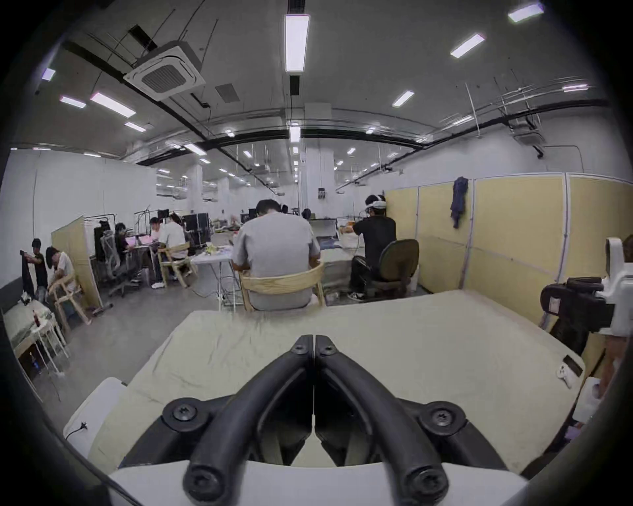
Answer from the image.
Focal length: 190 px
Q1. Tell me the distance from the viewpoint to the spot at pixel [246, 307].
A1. 42.6 inches

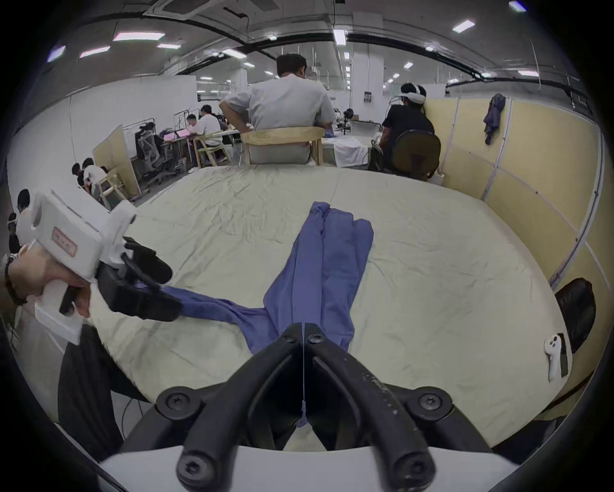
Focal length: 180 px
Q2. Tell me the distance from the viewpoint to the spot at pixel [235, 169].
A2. 39.6 inches

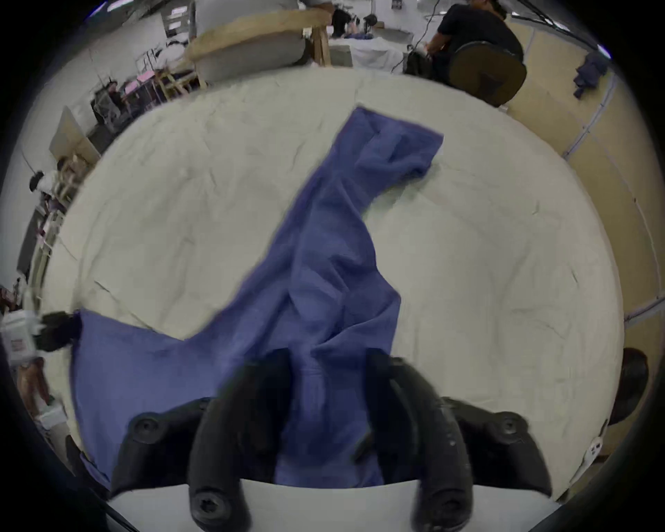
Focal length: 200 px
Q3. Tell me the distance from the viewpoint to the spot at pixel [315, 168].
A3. 6.7 inches

